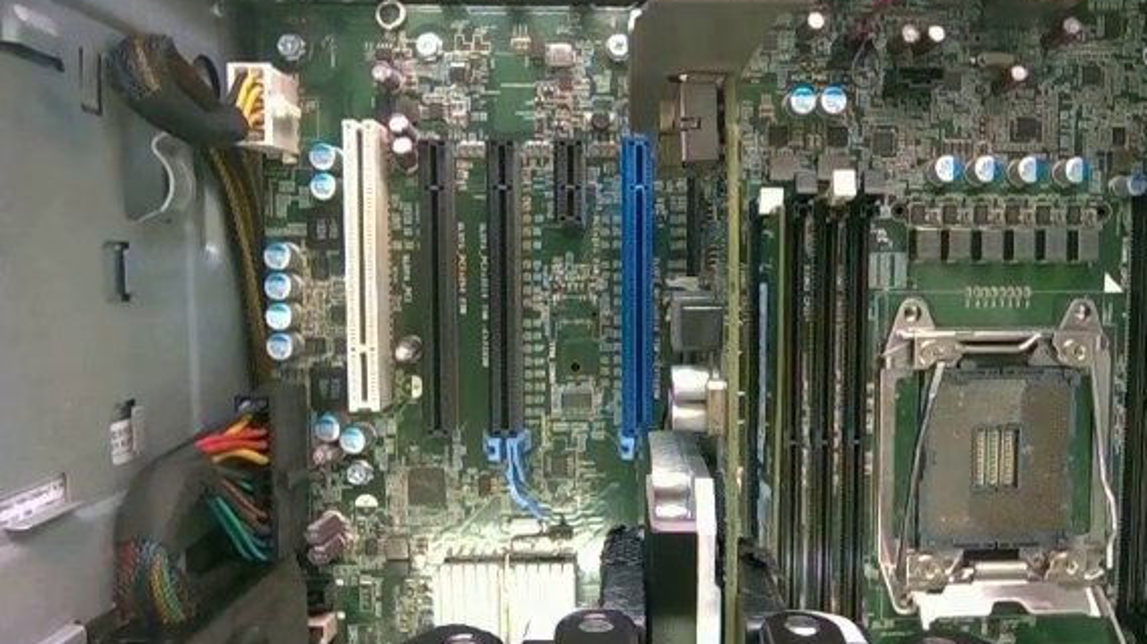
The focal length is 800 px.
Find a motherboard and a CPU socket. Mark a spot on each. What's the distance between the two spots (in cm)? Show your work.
Motherboard: at (994, 287), depth: about 25.3 cm
CPU socket: at (994, 489), depth: about 25.6 cm
Gap across the image: about 6.5 cm
Depth gap = 25.6 - 25.3 = 0.3 cm
Distance = sqrt(gap across the image^2 + depth gap^2) = sqrt(6.5^2 + 0.3^2) = 6.5 cm
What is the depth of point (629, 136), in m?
0.240
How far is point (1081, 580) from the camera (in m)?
0.258
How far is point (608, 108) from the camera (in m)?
0.247
